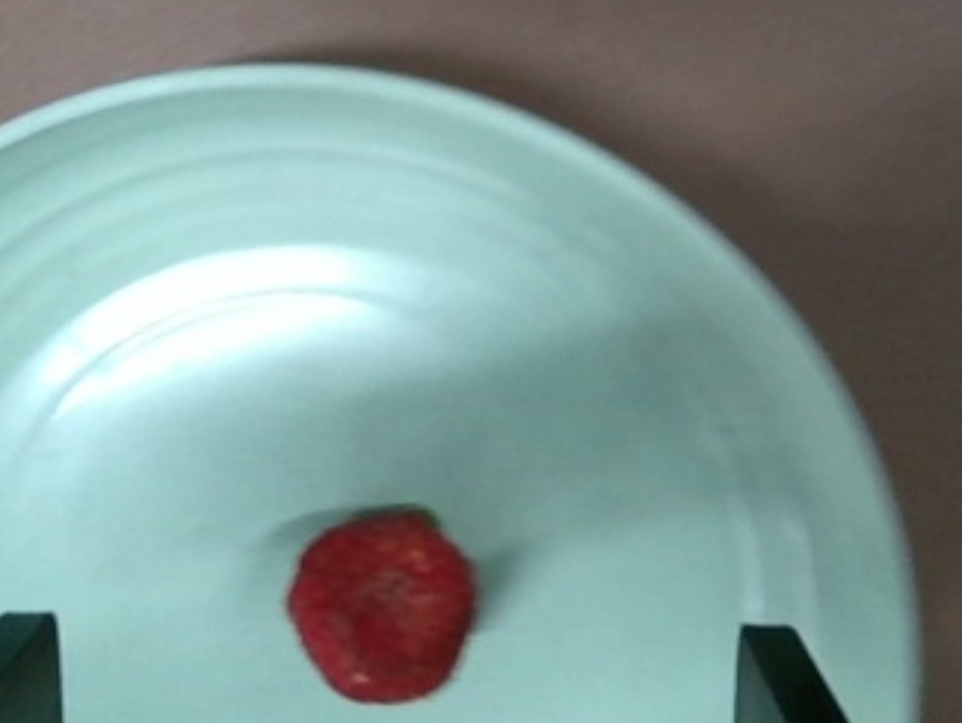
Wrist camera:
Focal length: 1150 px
Alignment check: must the pale mint-green plate at pixel [185, 318] move left or right in the picture to be in line with the fixed gripper? Format: JSON -> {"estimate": "right"}
In the camera view, which way is the pale mint-green plate at pixel [185, 318] from the small red strawberry at pixel [383, 600]: left or right? Format: JSON -> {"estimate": "left"}
Which way, up or down in the image, would the small red strawberry at pixel [383, 600] have to slide to end up at the pale mint-green plate at pixel [185, 318]? Format: JSON -> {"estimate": "up"}
